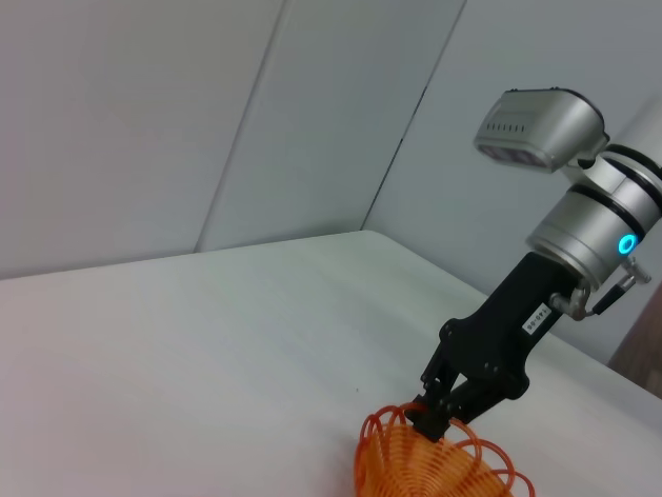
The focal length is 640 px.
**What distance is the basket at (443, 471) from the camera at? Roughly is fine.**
Looks like 17 inches.

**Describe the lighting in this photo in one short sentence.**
The lighting is soft and even, with no harsh shadows on the table.

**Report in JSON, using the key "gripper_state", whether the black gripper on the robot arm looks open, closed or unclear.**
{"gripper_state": "unclear"}

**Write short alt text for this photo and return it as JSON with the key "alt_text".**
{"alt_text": "A silver and black robot arm reaching down to an orange basket on a white table, with pale grey panels behind."}

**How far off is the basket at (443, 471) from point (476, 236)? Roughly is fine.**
roughly 20 inches

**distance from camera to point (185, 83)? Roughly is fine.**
Roughly 20 inches.

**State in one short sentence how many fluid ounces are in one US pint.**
One US pint contains 16 US fluid ounces.

